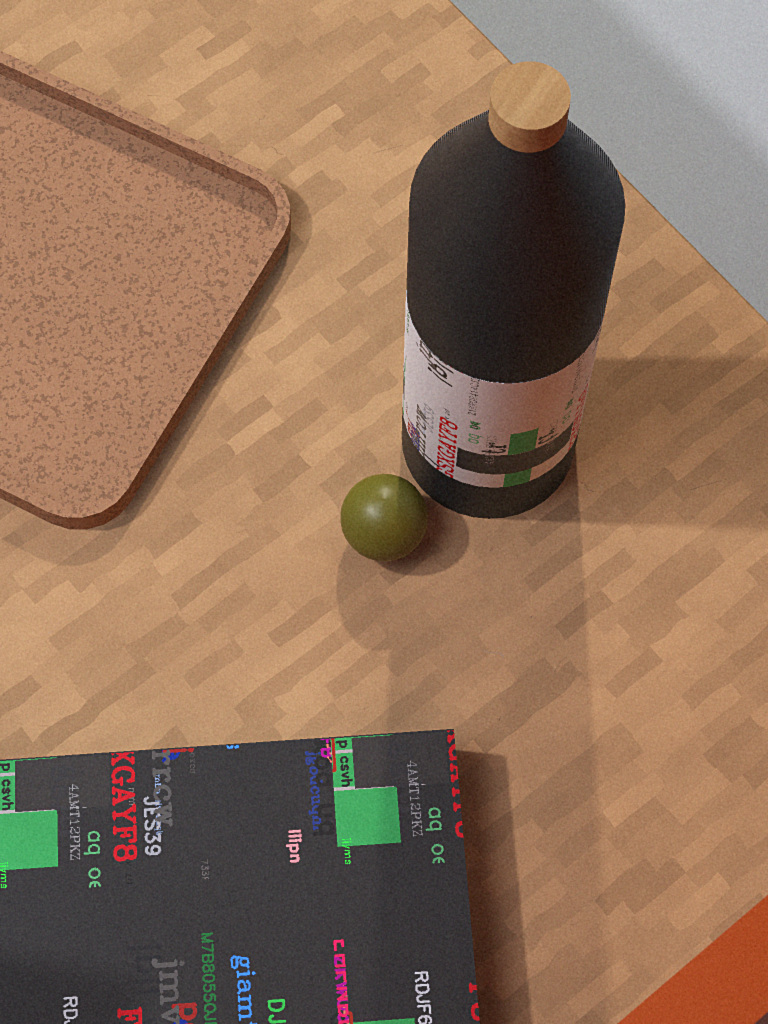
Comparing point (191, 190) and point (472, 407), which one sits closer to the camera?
point (472, 407)

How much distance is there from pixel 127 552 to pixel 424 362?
7.99 inches

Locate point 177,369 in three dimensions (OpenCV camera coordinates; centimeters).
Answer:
(-10.6, -7.3, 110.2)

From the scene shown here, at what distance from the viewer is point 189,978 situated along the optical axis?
3.127 feet

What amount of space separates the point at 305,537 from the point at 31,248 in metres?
0.217

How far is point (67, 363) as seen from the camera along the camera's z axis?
110.3cm

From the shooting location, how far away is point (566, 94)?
805mm

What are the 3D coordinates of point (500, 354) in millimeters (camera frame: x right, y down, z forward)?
(49, -66, 907)

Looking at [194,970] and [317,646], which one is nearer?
[194,970]

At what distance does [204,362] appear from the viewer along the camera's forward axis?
1.090m

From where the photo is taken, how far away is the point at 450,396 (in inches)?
37.82

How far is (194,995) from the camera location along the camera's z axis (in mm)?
950

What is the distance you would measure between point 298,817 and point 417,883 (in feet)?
0.203

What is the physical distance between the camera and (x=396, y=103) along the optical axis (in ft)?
3.830

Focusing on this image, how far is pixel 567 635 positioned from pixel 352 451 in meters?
0.144

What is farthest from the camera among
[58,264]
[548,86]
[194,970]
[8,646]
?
[58,264]

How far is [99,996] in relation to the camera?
95.0cm
